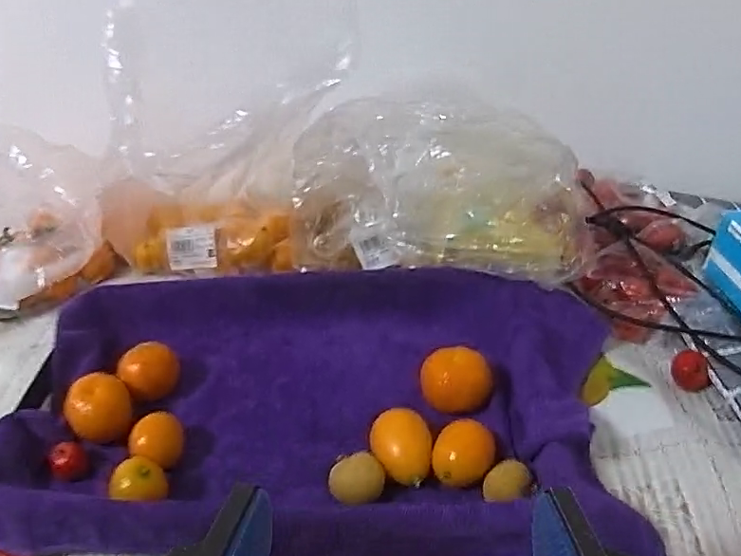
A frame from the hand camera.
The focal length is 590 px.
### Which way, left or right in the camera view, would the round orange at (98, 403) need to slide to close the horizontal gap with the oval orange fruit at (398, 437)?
right

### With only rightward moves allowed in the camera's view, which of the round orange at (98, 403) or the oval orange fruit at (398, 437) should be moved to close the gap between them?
the round orange

